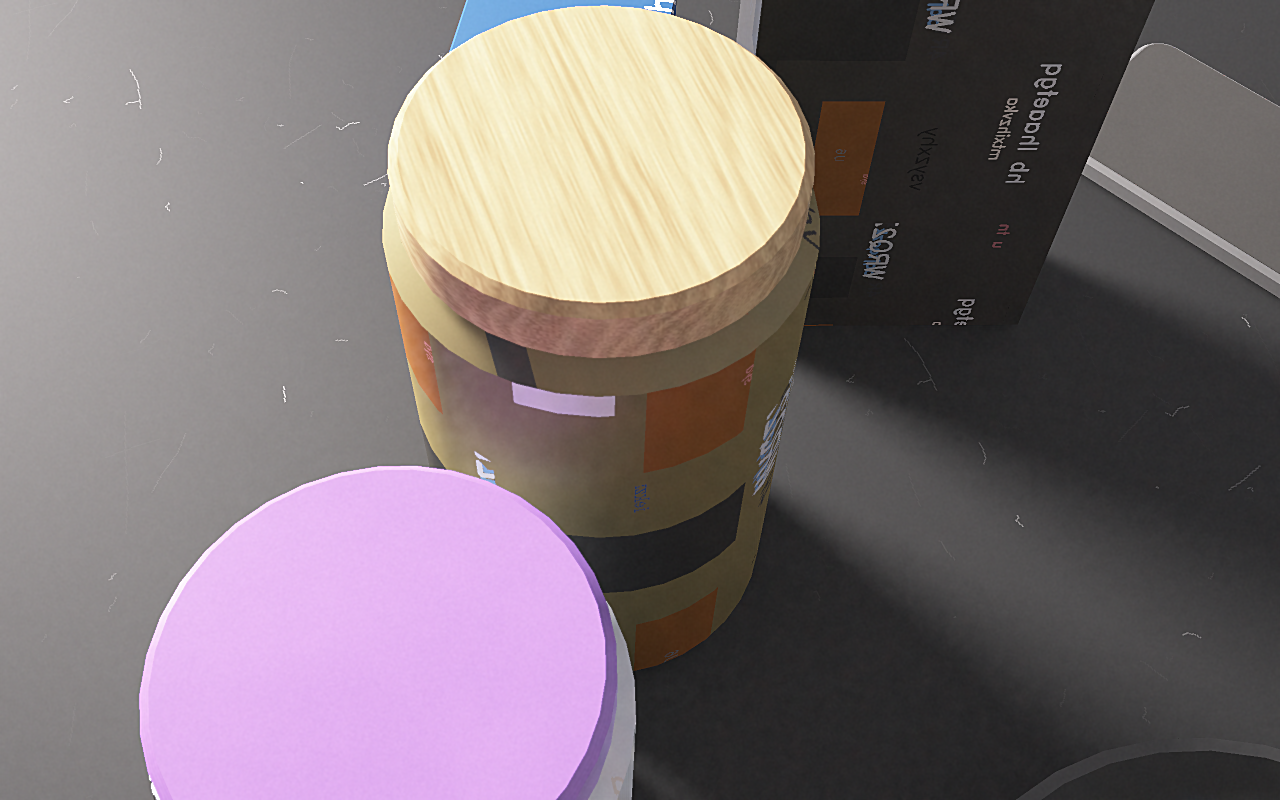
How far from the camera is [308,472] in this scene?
1.244ft

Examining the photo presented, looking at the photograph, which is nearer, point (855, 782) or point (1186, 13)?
point (855, 782)

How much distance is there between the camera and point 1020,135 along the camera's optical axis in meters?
0.34

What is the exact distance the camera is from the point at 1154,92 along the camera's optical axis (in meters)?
0.46

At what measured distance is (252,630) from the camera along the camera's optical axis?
9.11 inches

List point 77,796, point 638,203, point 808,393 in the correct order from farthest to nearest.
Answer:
point 808,393, point 77,796, point 638,203

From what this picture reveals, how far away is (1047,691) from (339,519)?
0.20m

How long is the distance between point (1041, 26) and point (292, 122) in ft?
0.83

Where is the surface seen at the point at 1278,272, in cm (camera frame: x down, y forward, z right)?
(-3.9, 41.7, 19.7)

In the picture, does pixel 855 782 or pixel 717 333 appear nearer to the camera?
pixel 717 333

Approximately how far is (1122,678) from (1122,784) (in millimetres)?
51

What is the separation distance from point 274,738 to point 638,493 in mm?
84

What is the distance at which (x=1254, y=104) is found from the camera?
18.03 inches

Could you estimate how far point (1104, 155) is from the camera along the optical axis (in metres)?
0.44

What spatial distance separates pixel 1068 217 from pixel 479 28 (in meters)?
0.20

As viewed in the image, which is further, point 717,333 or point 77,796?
point 77,796

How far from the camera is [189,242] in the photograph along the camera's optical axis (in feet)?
1.39

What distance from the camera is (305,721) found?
0.22 metres

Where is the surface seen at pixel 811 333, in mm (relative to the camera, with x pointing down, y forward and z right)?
(-20, 410, 52)

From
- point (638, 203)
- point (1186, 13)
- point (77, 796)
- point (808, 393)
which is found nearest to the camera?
point (638, 203)

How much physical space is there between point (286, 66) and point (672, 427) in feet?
0.93

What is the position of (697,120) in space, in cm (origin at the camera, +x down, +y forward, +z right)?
(-5.1, 24.7, 1.1)

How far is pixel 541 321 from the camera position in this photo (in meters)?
0.23
